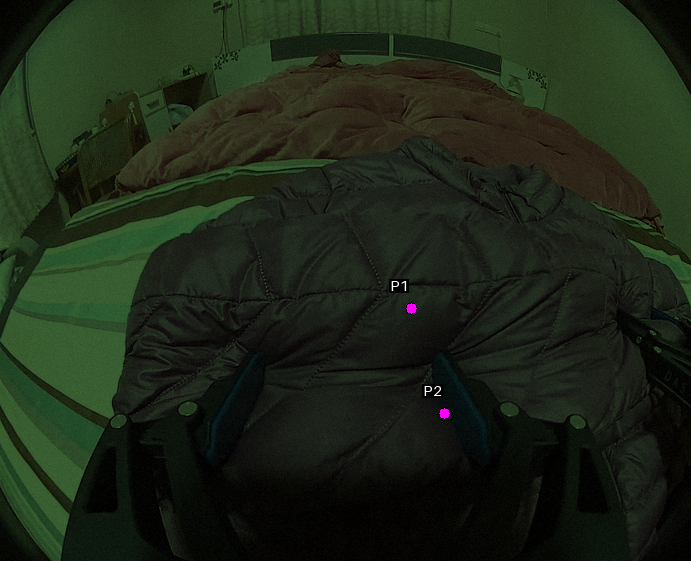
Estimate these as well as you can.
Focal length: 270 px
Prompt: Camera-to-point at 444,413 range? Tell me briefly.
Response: I'd estimate 9.5 cm.

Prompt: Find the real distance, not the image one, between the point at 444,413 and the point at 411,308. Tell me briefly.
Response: Looks like 4.7 cm.

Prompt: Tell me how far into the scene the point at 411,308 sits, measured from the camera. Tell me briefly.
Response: The point at 411,308 sits about 11.2 cm away.

